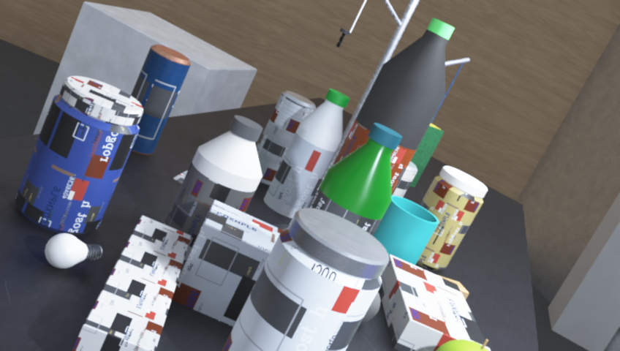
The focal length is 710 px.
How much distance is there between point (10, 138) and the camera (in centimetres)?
76.6

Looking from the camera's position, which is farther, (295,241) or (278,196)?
(278,196)

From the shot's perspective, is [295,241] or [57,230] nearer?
[295,241]

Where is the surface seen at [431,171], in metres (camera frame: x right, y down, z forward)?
(0.297, -0.010, 1.749)

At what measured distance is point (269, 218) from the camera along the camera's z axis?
0.907 m

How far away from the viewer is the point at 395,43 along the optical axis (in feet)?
3.525

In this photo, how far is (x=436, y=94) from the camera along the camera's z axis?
34.38 inches

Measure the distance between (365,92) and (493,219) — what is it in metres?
0.607

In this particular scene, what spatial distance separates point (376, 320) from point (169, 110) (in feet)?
1.208

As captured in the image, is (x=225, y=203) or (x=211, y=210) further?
(x=225, y=203)

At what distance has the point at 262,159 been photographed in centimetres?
101.0

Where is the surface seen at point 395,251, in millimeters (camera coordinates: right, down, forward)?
(106, 94, 884)

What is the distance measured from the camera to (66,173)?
601 millimetres

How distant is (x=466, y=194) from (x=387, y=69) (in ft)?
0.730

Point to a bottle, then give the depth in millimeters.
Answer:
[308,156], 921 millimeters

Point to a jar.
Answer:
[452, 213]

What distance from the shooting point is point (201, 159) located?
2.210 ft

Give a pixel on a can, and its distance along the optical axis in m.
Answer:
(281,132), 0.997 m

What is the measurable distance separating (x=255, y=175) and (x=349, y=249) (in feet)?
0.754

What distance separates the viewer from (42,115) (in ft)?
7.438
